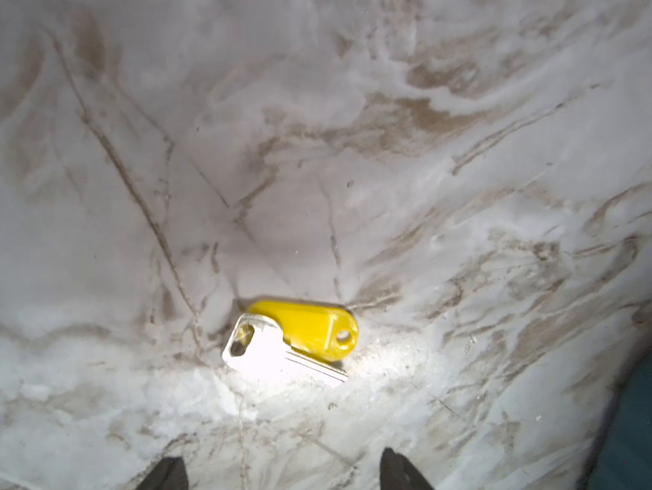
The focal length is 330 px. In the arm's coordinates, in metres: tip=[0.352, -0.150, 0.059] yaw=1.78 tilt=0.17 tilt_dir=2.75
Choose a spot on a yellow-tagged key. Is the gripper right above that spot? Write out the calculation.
Yellow-tagged key: pixel (303, 331)
Where the gripper would land: (274, 375)
Offset right in the image ≈ 0.011 m
Offset up in the image ≈ 0.019 m
Image right, in the arm's axes = (cos(yaw), sin(yaw)) = (cos(1.78), sin(1.78)) = (-0.208, 0.978)
Image up, in the arm's axes = (-sin(yaw), cos(yaw)) = (-0.978, -0.208)
Move = offset right * image right + offset up * image up = 0.011 * (-0.208, 0.978) + 0.019 * (-0.978, -0.208) = (-0.021, 0.007) m
Target = tip + move = (0.352, -0.150) + (-0.021, 0.007) = (0.331, -0.143) m
Distance to move = sqrt((-0.021)^2 + 0.007^2) = 0.022 m
Lined up (within 0.02 m)? 0.022 >= 0.02, so no
